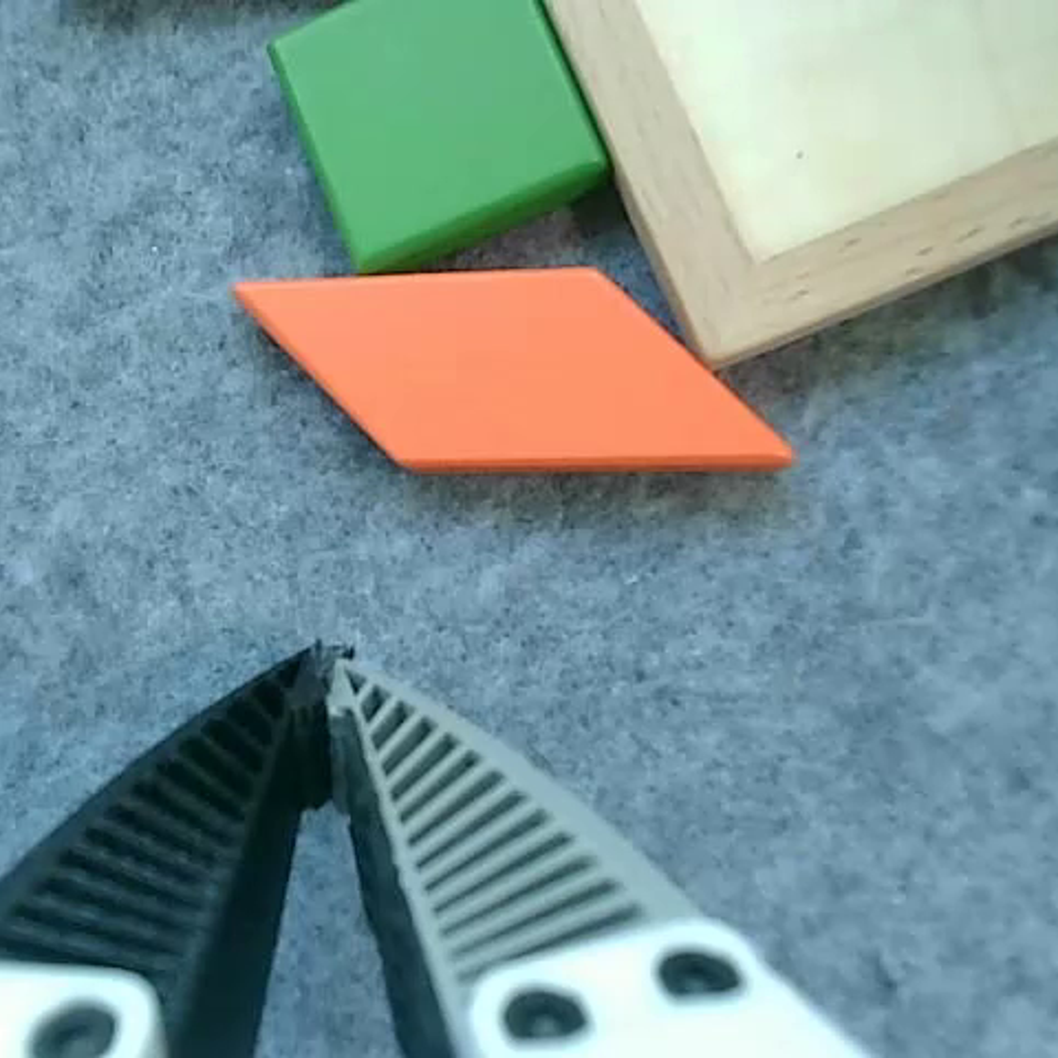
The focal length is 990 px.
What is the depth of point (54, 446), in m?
0.147
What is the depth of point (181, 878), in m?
0.092
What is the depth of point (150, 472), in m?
0.144
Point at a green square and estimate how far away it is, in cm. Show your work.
Location: (435, 122)
Opposite edges: (312, 165), (565, 58)
Span in pixels = √((565 − 312)² + (165 − 58)²) = 275 px
Physical span ≈ 3.5 cm
Distance from the camera = focal length × physical span ÷ span in pixels = 990 × 3.5 ÷ 275 = 12.6 cm
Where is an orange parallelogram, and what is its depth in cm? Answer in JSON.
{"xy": [519, 366], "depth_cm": 12.5}
